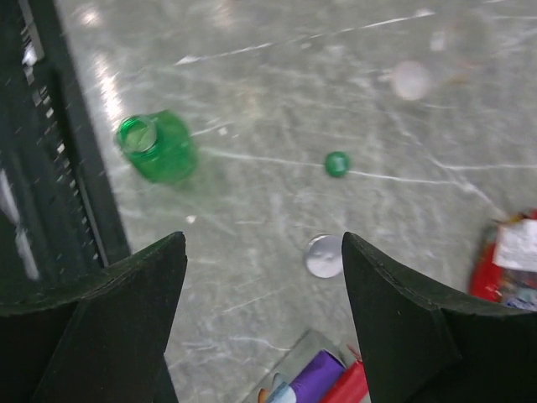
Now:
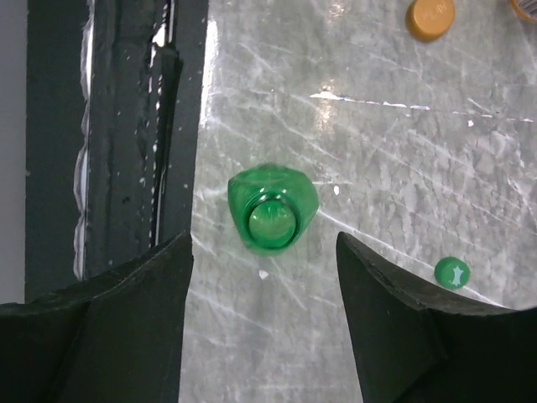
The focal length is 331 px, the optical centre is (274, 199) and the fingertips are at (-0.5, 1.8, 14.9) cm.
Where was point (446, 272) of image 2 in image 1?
[331, 164]
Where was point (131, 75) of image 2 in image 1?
[15, 96]
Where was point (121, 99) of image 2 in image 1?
[15, 118]
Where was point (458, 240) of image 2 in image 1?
[332, 137]
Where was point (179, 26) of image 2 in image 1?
[46, 42]
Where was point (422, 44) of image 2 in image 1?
out of view
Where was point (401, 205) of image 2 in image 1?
[278, 125]
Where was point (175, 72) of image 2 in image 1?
[56, 81]
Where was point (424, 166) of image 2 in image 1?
[284, 89]
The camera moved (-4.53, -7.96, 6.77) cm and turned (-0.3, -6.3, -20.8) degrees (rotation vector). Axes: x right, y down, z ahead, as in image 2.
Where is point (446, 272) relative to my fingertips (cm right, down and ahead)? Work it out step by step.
Match in image 1: (331, 164)
Lens distortion: small
With the camera's turn undone = (331, 164) rotated by (0.3, 6.3, 20.8) degrees = (378, 191)
Parallax in y = 191 − 272 = -81 px
Pixels from centre = 191 − 199 = -8 px
Depth = (focal length × move down − pixels from centre × move ahead) / parallax = (331 × (-7.96) − (-8) × 6.77) / (-81) = (-2634.76 − (-54.16)) / (-81) = -2580.6 / (-81) = 31.9 cm
Right of the camera = (x − centre x) × depth / focal length = (446 − 274) × 31.9 / 331 = 16.6 cm
Down from the camera = (y − centre y) × depth / focal length = (272 − 199) × 31.9 / 331 = 7.0 cm
From the fingertips = (right, down, depth) − fingertips = (16.6, 7.0, 31.9) − (-0.5, 1.8, 14.9) = (17.1, 5.2, 17.0) cm
Is that point where the fingertips would close? no
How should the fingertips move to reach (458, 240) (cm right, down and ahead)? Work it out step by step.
Match in image 1: (332, 137)
Lens distortion: small
With the camera's turn undone = (332, 137) rotated by (0.3, 6.3, 20.8) degrees = (389, 165)
Parallax in y = 165 − 240 = -75 px
Pixels from centre = 165 − 199 = -34 px
Depth = (focal length × move down − pixels from centre × move ahead) / parallax = (331 × (-7.96) − (-34) × 6.77) / (-75) = (-2634.76 − (-230.18)) / (-75) = -2404.58 / (-75) = 32.1 cm
Right of the camera ≈ 18.1 cm
Down from the camera ≈ 4.0 cm
From the fingertips = (right, down, depth) − fingertips = (18.1, 4.0, 32.1) − (-0.5, 1.8, 14.9) = (18.6, 2.2, 17.2) cm
Is that point where the fingertips would close? no
